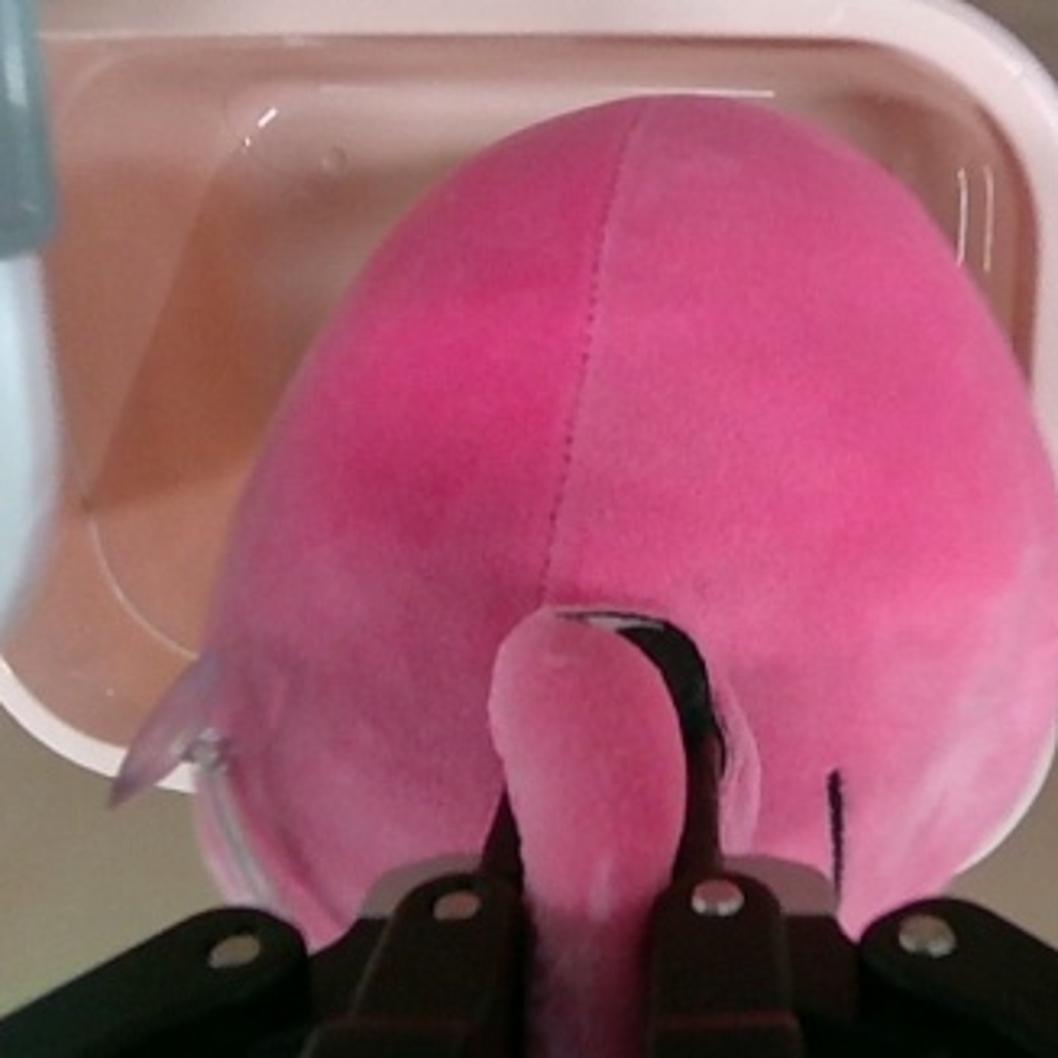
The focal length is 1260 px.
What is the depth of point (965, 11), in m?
0.272
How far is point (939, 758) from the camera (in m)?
0.174
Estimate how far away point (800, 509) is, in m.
0.171
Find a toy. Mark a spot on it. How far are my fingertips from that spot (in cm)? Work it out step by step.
Where the fingertips would meet: at (617, 801), depth: about 16.4 cm
Toy: at (661, 438), depth: about 17.0 cm
Forward = object depth - fingertip depth = 17.0 - 16.4 = 0.6 cm
Right of the fingertips: about 0.6 cm
Down from the fingertips: about -4.7 cm
Total distance = sqrt(forward^2 + right^2 + down^2) = sqrt(0.6^2 + 0.6^2 + (-4.7)^2) = 4.8 cm
